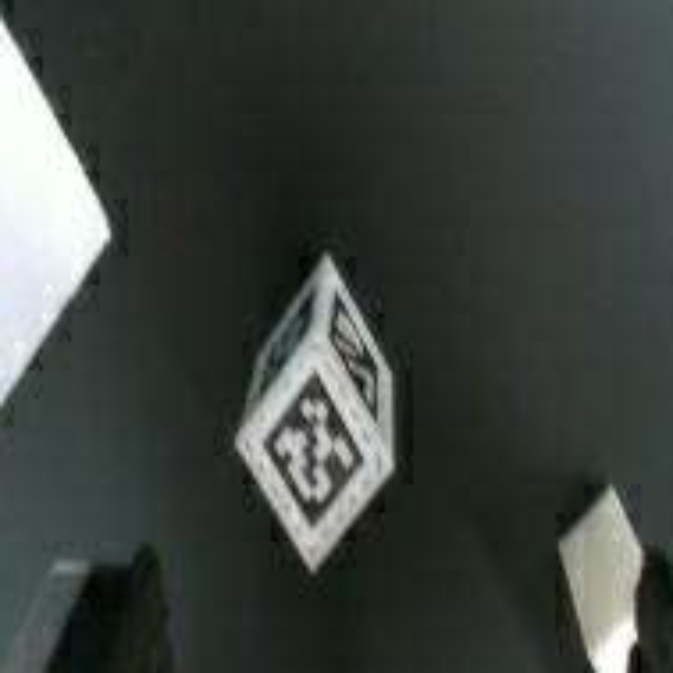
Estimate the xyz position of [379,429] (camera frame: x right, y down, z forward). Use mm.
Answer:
(12, 14, 152)

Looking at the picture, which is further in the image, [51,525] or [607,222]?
[51,525]

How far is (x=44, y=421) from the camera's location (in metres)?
0.191

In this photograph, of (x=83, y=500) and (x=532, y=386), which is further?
(x=83, y=500)

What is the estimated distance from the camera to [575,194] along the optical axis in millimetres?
160

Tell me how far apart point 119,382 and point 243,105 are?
6.7 cm

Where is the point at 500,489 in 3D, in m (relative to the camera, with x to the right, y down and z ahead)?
(0.054, 0.028, 0.183)

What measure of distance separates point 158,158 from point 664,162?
0.146 metres

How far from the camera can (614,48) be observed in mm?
150

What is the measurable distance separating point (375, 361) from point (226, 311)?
0.048 m

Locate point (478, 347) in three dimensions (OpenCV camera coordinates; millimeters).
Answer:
(44, 2, 173)

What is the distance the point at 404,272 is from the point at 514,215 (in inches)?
1.33

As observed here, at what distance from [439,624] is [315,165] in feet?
0.330

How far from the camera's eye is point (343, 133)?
161 mm

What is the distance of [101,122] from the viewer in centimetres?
16.7

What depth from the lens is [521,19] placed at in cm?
15.0

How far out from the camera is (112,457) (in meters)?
0.192

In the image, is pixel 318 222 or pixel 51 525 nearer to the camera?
pixel 318 222

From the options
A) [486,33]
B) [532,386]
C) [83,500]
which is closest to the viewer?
[486,33]

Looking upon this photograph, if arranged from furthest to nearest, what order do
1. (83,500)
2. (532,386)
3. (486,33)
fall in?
1. (83,500)
2. (532,386)
3. (486,33)

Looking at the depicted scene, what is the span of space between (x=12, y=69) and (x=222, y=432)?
0.280ft

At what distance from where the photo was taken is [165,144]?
167 mm

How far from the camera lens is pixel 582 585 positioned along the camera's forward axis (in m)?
0.171
